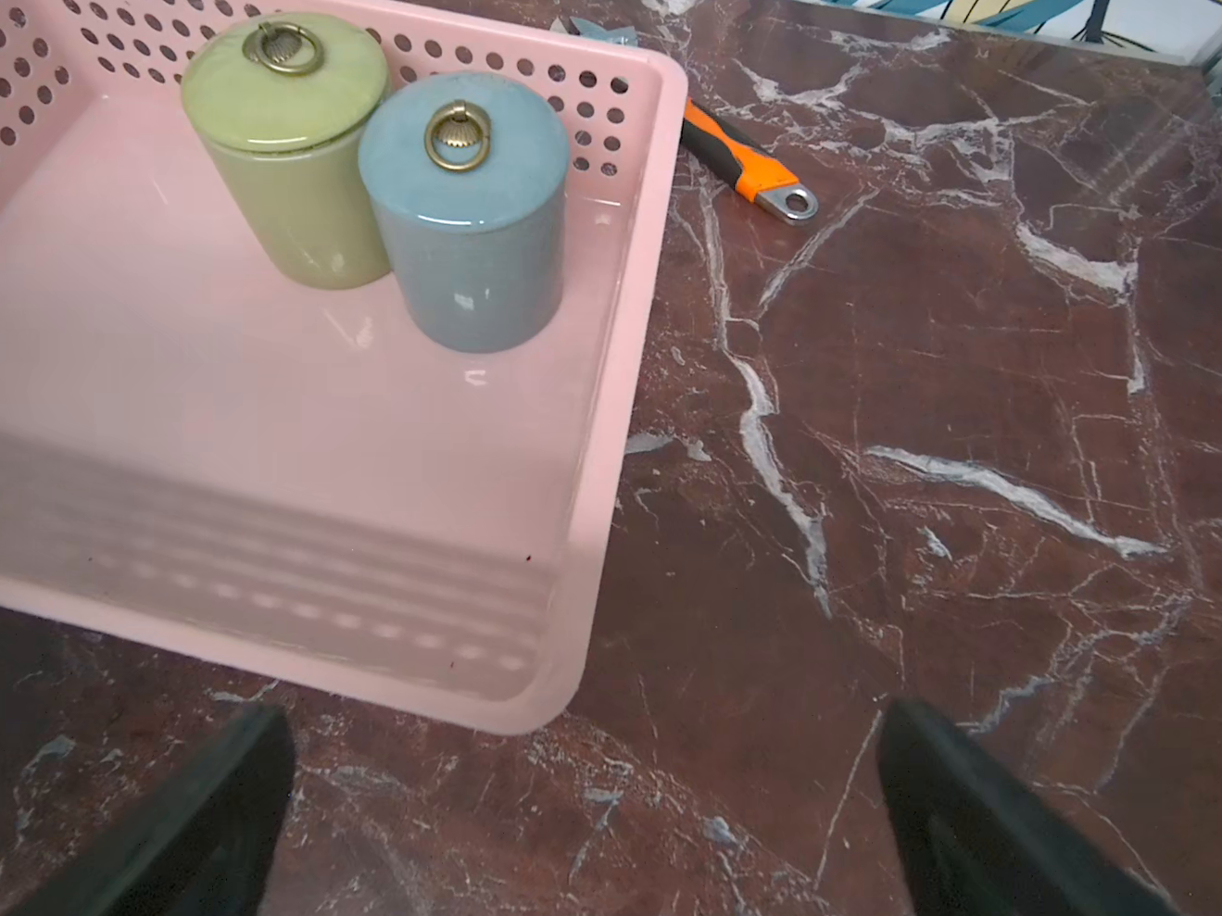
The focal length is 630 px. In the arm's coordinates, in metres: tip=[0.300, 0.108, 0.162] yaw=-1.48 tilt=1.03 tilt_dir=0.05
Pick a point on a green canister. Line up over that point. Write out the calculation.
Green canister: pixel (286, 86)
Where the gripper would land: (557, 770)
Gap right in the image ≈ -0.111 m
Gap up in the image ≈ 0.204 m
Image right, in the arm's axes = (cos(yaw), sin(yaw)) = (cos(-1.48), sin(-1.48)) = (0.091, -0.996)
Image up, in the arm's axes = (-sin(yaw), cos(yaw)) = (0.996, 0.091)
Move = gap right × image right + gap up × image up = -0.111 × (0.091, -0.996) + 0.204 × (0.996, 0.091) = (0.193, 0.129) m
New position = tip + move = (0.300, 0.108) + (0.193, 0.129) = (0.493, 0.237) m
Length of the move = √(0.193² + 0.129²) = 0.232 m
Lined up already (within 0.02 m)? 0.232 ≥ 0.02, so no
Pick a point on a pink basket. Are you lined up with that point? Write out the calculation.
Pink basket: pixel (45, 410)
Where the gripper would land: (557, 770)
Gap right in the image ≈ -0.226 m
Gap up in the image ≈ 0.124 m
Image right, in the arm's axes = (cos(yaw), sin(yaw)) = (cos(-1.48), sin(-1.48)) = (0.091, -0.996)
Image up, in the arm's axes = (-sin(yaw), cos(yaw)) = (0.996, 0.091)
Move = gap right × image right + gap up × image up = -0.226 × (0.091, -0.996) + 0.124 × (0.996, 0.091) = (0.103, 0.236) m
New position = tip + move = (0.300, 0.108) + (0.103, 0.236) = (0.403, 0.344) m
Length of the move = √(0.103² + 0.236²) = 0.257 m
Lined up (within 0.02 m)? 0.257 ≥ 0.02, so no
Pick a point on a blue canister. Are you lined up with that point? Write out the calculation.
Blue canister: pixel (465, 140)
Where the gripper would land: (557, 770)
Gap right in the image ≈ -0.042 m
Gap up in the image ≈ 0.181 m
Image right, in the arm's axes = (cos(yaw), sin(yaw)) = (cos(-1.48), sin(-1.48)) = (0.091, -0.996)
Image up, in the arm's axes = (-sin(yaw), cos(yaw)) = (0.996, 0.091)
Move = gap right × image right + gap up × image up = -0.042 × (0.091, -0.996) + 0.181 × (0.996, 0.091) = (0.176, 0.058) m
New position = tip + move = (0.300, 0.108) + (0.176, 0.058) = (0.476, 0.166) m
Length of the move = √(0.176² + 0.058²) = 0.185 m
Lined up (within 0.02 m)? 0.185 ≥ 0.02, so no
